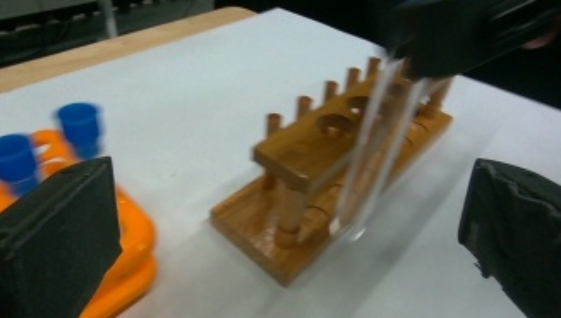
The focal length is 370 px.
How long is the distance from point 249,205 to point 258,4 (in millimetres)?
1292

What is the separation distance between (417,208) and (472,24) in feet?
0.661

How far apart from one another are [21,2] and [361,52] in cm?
154.7

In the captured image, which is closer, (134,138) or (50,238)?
(50,238)

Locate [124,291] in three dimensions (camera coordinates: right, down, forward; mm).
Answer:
(-79, 67, 182)

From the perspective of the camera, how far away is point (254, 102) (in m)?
0.375

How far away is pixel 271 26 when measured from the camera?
0.534 metres

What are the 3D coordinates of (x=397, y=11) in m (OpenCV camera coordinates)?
(0.032, -0.040, 0.104)

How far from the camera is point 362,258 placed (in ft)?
0.794

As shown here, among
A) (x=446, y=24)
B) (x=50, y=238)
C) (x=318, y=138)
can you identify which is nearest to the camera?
(x=50, y=238)

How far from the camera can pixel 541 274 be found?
2.75 inches

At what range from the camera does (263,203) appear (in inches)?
9.79

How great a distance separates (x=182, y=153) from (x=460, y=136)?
0.259 meters

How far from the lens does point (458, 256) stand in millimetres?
252

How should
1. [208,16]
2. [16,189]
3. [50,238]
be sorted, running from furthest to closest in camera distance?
[208,16], [16,189], [50,238]

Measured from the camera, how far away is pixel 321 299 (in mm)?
217

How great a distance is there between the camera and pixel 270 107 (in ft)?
1.214

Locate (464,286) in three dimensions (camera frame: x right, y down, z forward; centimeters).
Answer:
(11.2, 7.8, 23.5)

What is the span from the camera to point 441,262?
0.811 ft

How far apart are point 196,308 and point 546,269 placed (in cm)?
17.5

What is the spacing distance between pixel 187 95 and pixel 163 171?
0.114 meters

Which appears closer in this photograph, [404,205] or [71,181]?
[71,181]

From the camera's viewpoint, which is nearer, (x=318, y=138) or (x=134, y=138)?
(x=318, y=138)
